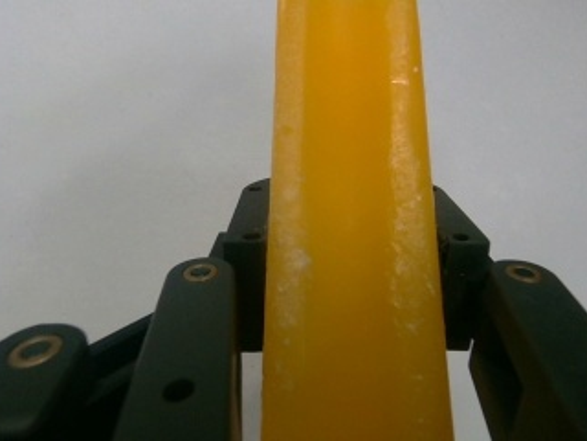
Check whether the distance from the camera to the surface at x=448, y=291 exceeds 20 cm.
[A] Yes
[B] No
B

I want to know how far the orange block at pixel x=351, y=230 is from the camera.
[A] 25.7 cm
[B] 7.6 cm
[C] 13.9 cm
B

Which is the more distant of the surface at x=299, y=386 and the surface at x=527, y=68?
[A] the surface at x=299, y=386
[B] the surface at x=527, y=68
B

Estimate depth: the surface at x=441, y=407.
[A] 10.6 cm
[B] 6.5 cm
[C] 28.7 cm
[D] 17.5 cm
B

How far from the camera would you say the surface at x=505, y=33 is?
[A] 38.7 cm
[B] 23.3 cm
B

